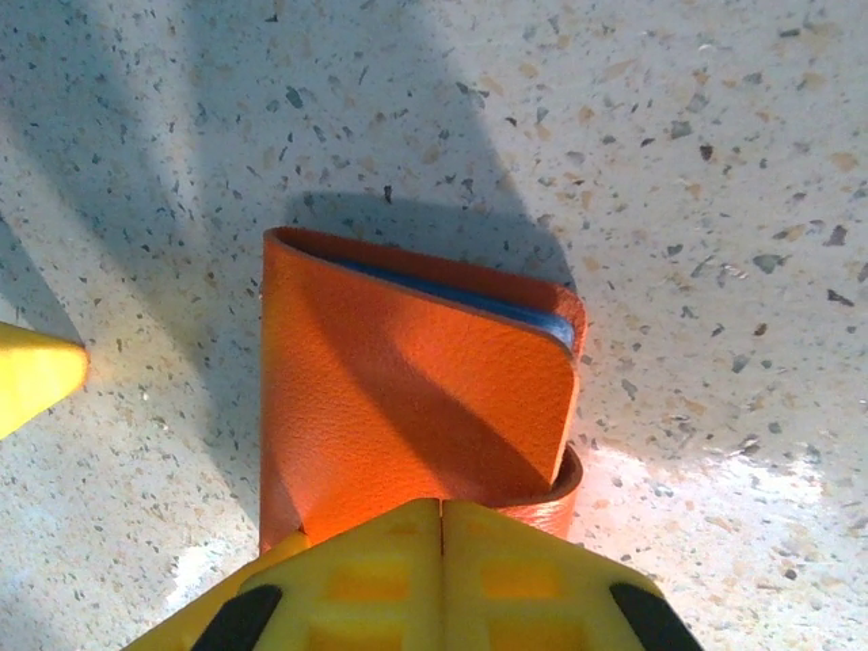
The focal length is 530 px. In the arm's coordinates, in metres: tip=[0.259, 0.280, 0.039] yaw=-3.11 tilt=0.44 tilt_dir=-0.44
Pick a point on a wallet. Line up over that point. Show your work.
Wallet: pixel (408, 393)
Going straight down, the gripper lands at: (471, 487)
Error right in the picture: about -0.012 m
Error up in the picture: about 0.018 m
Picture right, in the arm's axes = (cos(yaw), sin(yaw)) = (cos(-3.11), sin(-3.11)) = (-1.000, -0.032)
Picture up, in the arm's axes = (-sin(yaw), cos(yaw)) = (0.032, -1.000)
Move = error right * picture right + error up * picture up = -0.012 * (-1.000, -0.032) + 0.018 * (0.032, -1.000) = (0.013, -0.018) m
Target = tip + move = (0.259, 0.280) + (0.013, -0.018) = (0.272, 0.262) m
Distance to move = sqrt(0.013^2 + (-0.018)^2) = 0.022 m
Lined up to begin with (within 0.02 m)? 0.022 >= 0.02, so no
